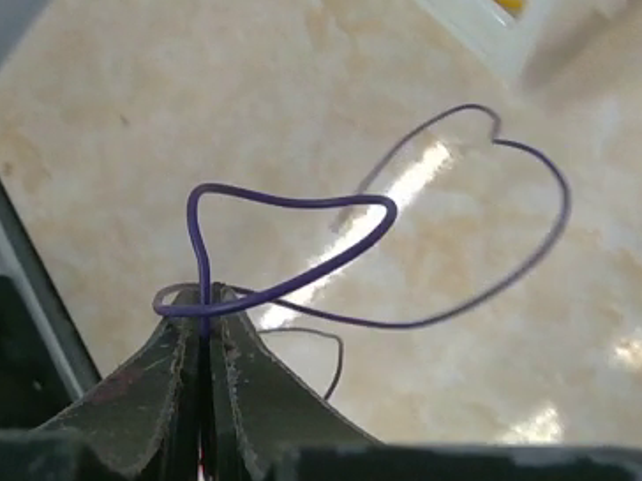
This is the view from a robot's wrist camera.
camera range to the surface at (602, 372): 313 millimeters
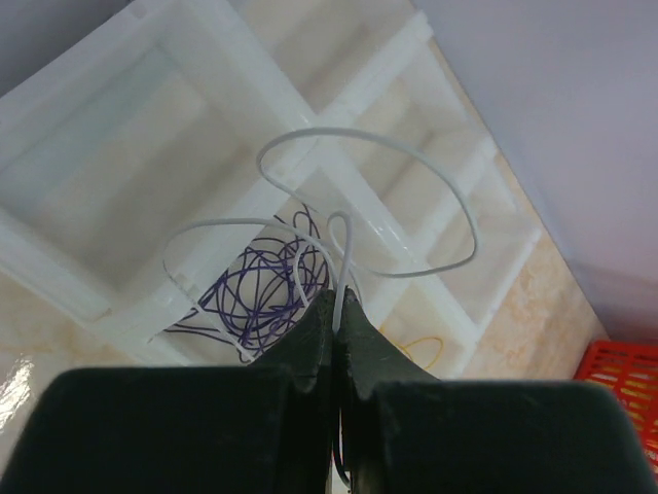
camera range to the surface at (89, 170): 263 millimeters
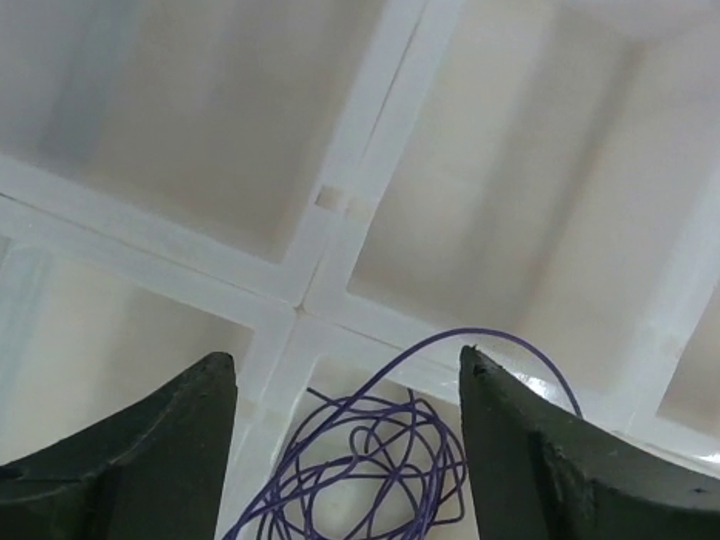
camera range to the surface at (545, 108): 270 millimeters
